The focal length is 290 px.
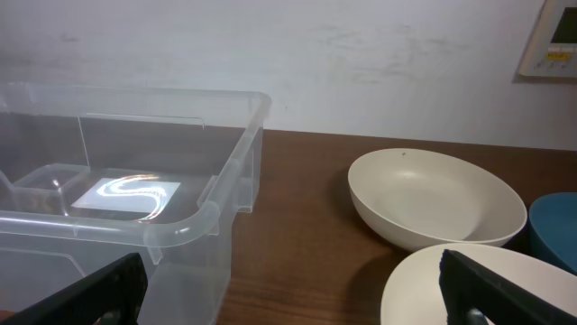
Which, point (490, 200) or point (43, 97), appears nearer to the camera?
point (490, 200)

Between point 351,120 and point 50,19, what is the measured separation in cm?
64.3

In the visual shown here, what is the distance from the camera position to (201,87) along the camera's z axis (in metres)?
0.614

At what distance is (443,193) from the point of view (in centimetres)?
42.1

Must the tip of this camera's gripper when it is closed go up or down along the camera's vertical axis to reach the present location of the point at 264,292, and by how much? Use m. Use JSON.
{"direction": "down", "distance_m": 0.091}

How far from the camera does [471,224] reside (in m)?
0.368

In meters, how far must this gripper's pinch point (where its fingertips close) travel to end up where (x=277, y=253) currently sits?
0.241

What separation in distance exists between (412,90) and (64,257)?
1.875 ft

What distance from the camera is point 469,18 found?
49.1 cm

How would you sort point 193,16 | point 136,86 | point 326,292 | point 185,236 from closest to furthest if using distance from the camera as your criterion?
point 185,236 < point 326,292 < point 193,16 < point 136,86

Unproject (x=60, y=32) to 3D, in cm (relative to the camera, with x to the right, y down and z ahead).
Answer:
(-46.3, -26.4, 59.6)

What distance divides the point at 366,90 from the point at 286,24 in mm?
197

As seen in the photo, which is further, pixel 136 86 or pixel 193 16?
pixel 136 86

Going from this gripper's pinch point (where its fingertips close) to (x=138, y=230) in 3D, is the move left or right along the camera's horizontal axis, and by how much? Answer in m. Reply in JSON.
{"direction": "left", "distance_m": 0.081}

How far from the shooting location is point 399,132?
0.600m

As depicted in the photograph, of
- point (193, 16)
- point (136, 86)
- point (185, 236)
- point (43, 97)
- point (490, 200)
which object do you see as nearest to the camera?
point (185, 236)

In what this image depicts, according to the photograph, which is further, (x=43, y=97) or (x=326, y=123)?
(x=326, y=123)

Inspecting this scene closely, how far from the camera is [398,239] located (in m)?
0.311

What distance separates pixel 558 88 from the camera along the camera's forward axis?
0.519m

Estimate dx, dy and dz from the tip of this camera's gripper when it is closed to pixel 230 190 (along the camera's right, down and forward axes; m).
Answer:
(-0.039, -0.015, 0.113)

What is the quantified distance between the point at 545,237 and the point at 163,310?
1.306ft

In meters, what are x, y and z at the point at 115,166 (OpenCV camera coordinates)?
(-0.273, 0.008, 0.468)

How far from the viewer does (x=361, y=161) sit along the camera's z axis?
412 millimetres

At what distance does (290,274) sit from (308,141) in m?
0.326

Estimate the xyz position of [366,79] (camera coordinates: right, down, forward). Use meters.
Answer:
(0.155, -0.157, 0.563)

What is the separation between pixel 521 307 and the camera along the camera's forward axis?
0.062 meters

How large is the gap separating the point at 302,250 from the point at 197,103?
23.6cm
